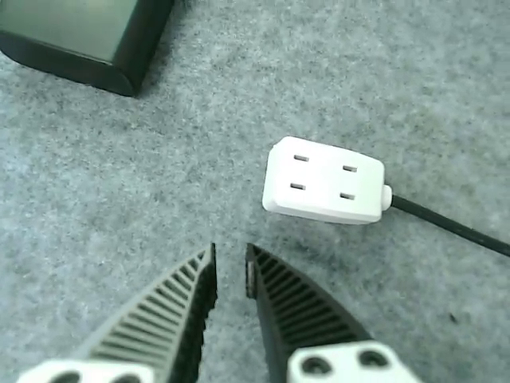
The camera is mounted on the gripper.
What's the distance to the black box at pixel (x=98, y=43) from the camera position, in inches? 6.0
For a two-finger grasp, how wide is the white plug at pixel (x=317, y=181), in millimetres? 32
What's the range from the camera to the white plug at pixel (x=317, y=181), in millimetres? 147
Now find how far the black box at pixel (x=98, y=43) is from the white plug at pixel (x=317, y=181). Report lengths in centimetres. 10.8
